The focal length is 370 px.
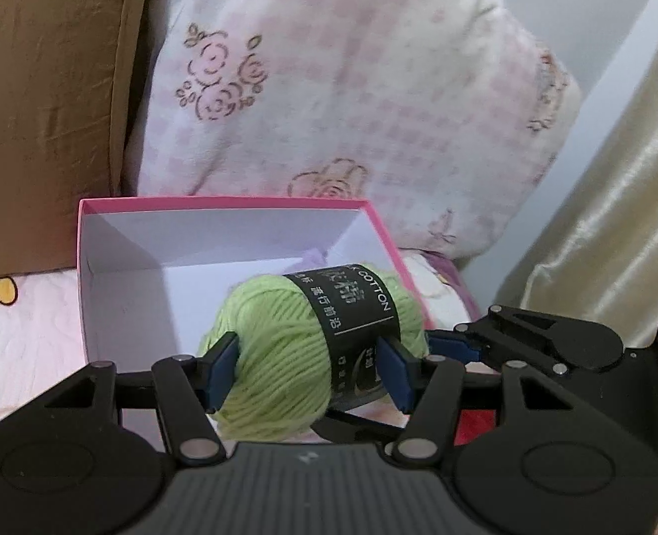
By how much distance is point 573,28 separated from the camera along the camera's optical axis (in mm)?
565

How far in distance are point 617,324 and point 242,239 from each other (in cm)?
78.4

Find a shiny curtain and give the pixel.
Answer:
(640, 171)

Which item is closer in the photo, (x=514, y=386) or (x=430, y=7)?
(x=514, y=386)

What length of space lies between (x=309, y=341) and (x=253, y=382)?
26mm

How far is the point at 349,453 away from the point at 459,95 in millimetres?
408

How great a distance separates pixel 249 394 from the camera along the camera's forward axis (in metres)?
0.134

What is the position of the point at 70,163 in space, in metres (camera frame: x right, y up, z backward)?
(-0.209, 0.086, -0.244)

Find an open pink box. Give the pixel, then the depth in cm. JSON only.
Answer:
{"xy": [223, 202], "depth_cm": 31.5}

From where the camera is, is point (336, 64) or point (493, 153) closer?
point (336, 64)

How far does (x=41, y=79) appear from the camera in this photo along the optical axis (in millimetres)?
191

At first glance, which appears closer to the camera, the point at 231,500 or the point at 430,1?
the point at 231,500

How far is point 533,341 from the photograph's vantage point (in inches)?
7.47

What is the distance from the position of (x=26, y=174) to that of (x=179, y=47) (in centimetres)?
16.5

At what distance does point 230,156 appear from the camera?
1.046 ft

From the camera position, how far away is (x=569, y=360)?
0.163 m

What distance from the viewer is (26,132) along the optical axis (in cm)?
20.8

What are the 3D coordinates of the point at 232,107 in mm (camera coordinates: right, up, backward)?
(-78, 132, -282)

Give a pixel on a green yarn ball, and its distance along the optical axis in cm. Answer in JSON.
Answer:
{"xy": [282, 356], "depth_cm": 13.6}

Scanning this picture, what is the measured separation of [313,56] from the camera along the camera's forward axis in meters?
0.273
